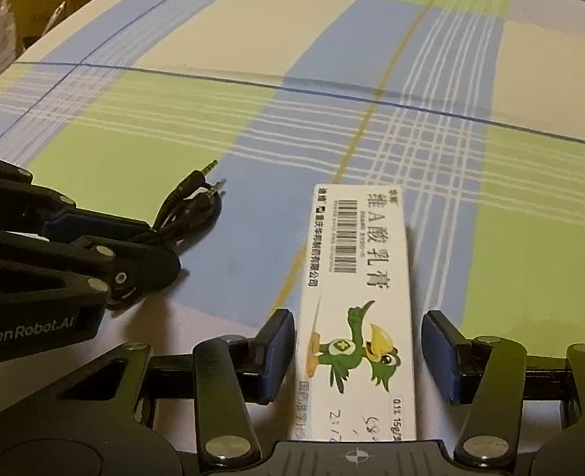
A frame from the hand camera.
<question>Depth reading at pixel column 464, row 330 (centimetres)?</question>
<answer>approximately 16.5 centimeters</answer>
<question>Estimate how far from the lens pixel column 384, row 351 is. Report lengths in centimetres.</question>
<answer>approximately 13.8 centimeters</answer>
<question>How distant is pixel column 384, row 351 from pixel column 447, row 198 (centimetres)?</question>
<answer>approximately 10.4 centimeters</answer>
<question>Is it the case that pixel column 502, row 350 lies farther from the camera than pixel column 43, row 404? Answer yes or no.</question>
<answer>yes</answer>
